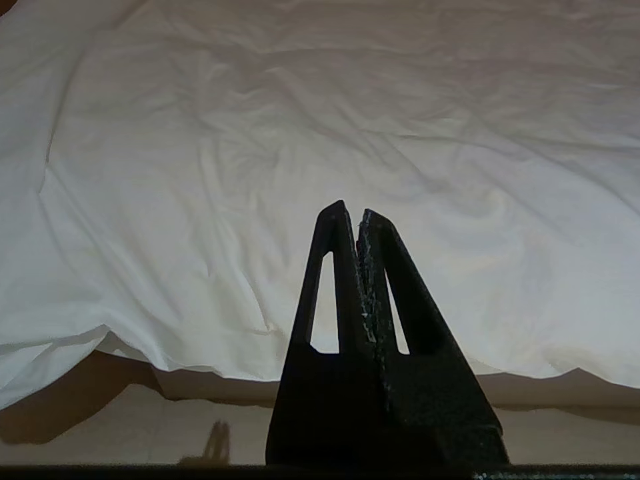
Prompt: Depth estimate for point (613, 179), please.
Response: Estimated at 0.458 meters.

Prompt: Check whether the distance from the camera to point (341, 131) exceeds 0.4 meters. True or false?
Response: True.

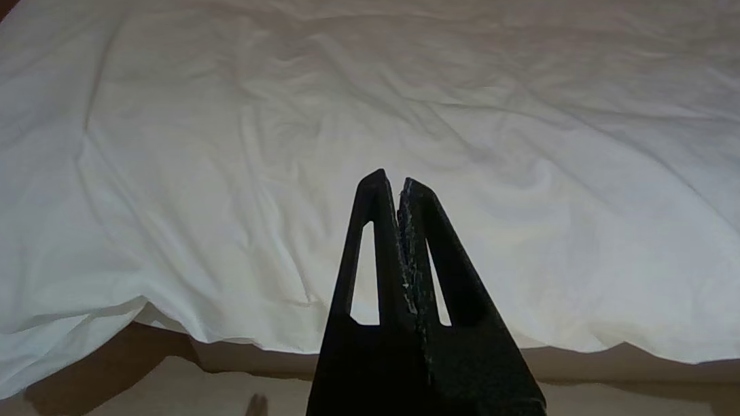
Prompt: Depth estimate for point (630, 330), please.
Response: Estimated at 0.500 meters.

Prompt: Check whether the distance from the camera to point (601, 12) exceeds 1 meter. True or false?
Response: False.

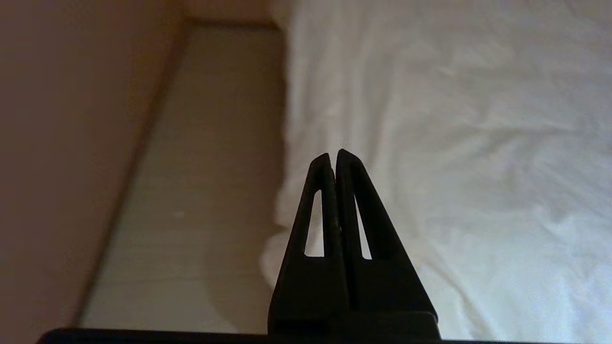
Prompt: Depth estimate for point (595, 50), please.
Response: Estimated at 1.001 meters.

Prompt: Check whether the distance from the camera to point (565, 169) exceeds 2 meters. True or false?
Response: False.

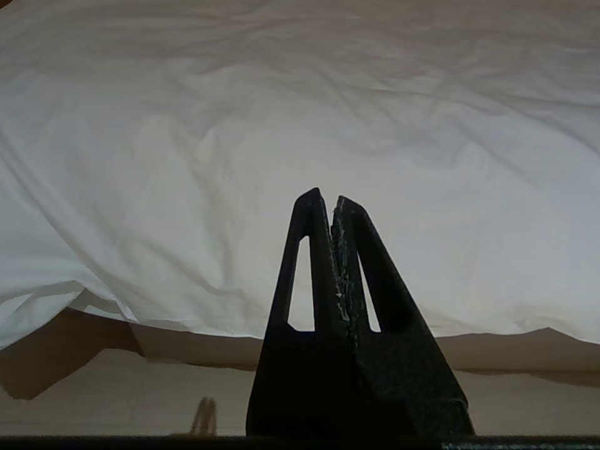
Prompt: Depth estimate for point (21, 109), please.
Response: Estimated at 0.445 meters.

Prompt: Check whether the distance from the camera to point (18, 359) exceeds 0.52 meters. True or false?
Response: True.

